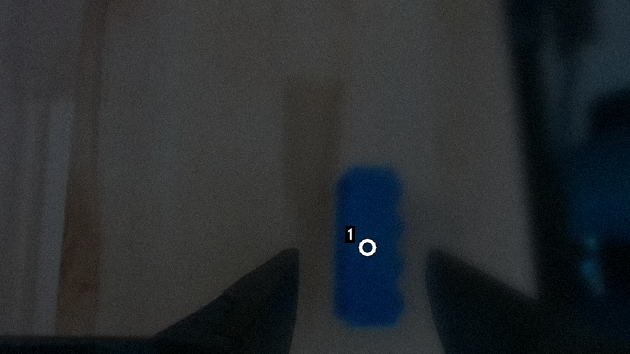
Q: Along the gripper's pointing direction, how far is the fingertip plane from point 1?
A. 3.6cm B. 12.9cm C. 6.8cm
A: A
